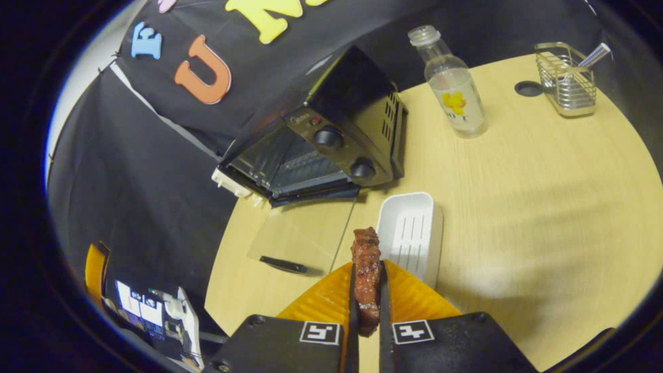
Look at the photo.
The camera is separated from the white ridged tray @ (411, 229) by 0.24 m.
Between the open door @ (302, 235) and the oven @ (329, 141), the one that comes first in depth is the oven.
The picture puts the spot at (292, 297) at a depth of 0.32 m.
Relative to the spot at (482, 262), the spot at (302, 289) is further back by 0.15 m.
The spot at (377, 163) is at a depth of 0.26 m.
